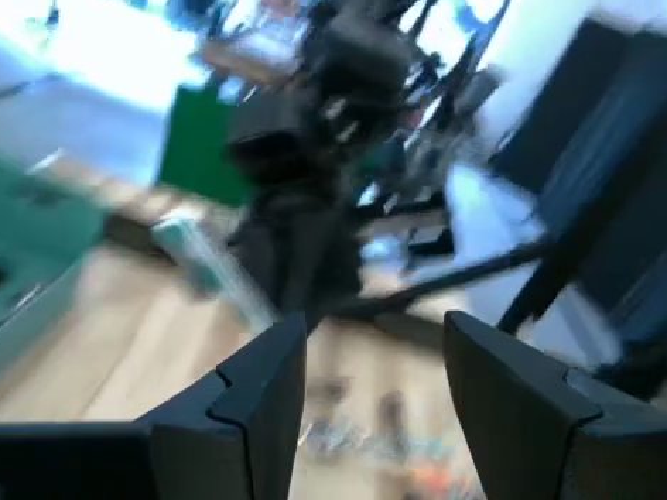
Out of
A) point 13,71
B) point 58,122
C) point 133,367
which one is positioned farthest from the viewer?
point 13,71

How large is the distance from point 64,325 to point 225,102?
4.564 ft

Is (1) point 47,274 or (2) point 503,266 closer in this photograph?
(1) point 47,274

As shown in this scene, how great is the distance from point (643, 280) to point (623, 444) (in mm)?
3262

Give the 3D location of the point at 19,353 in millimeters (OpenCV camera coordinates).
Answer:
(-287, 95, 413)

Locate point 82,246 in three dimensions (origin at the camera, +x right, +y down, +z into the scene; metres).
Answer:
(-0.285, -0.004, 0.517)

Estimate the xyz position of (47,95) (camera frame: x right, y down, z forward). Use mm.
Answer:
(-1724, -932, 2738)

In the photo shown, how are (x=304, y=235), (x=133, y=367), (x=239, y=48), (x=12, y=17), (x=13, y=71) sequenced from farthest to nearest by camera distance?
(x=12, y=17) → (x=13, y=71) → (x=239, y=48) → (x=133, y=367) → (x=304, y=235)

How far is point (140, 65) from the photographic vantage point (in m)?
3.652

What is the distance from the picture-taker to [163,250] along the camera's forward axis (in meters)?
0.633

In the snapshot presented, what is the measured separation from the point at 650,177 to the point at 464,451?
0.390m

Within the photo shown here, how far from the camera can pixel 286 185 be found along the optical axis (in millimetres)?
268

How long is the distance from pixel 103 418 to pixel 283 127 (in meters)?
0.340

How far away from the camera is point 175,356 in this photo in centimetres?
50.7

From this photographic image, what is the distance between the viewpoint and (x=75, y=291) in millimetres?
477

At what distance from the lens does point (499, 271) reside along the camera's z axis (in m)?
0.597

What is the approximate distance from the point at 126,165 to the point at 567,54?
3.531 metres

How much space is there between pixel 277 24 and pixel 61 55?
6.352 feet

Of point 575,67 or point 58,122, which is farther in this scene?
point 575,67

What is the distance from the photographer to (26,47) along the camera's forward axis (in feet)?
10.420

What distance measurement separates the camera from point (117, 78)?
334.5 cm

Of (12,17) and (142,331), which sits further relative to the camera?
(12,17)

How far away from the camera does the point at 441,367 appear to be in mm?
662
